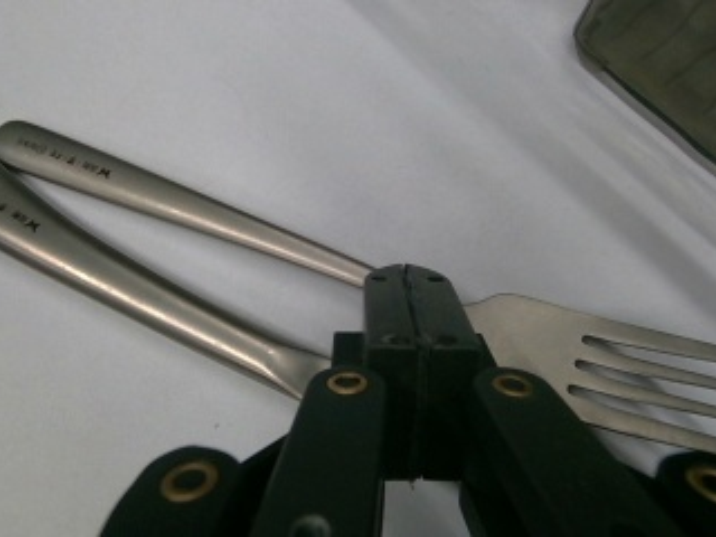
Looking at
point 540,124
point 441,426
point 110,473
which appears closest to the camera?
point 441,426

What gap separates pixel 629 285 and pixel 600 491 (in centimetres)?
7.4

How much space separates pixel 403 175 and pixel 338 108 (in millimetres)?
26

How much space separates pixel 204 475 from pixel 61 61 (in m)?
0.136

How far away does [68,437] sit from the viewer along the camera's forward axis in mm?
105

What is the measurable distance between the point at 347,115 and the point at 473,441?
3.53 inches

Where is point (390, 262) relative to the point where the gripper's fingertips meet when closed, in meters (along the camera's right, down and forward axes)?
(0.000, -0.008, 0.003)

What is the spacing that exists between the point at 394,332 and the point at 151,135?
0.305 ft

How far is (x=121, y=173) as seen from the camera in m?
0.121

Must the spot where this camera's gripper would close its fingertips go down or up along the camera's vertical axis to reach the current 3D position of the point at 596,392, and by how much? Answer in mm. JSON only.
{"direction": "down", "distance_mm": 20}

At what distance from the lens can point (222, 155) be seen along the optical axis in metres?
0.126

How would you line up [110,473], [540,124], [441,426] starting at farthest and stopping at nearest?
[540,124], [110,473], [441,426]

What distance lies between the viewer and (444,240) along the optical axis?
117mm

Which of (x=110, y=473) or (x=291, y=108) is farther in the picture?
(x=291, y=108)

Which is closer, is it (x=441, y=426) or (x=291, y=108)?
(x=441, y=426)

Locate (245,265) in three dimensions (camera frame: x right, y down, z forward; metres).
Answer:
(-0.027, -0.001, 0.116)

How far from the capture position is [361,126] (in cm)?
12.8

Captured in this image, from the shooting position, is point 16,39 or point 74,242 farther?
point 16,39

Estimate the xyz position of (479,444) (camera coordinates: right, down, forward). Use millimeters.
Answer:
(17, 24, 67)

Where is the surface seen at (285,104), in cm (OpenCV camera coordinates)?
(-2.0, -4.4, 13.0)

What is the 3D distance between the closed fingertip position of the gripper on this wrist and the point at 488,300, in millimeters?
22

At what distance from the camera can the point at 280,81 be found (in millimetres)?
133

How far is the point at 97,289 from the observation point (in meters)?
0.112

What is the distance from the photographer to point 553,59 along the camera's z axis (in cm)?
13.2

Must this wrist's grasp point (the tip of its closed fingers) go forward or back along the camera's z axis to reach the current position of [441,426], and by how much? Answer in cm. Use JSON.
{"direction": "back", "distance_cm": 3.9}

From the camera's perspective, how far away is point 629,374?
0.338ft

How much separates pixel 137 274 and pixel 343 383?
0.225 ft
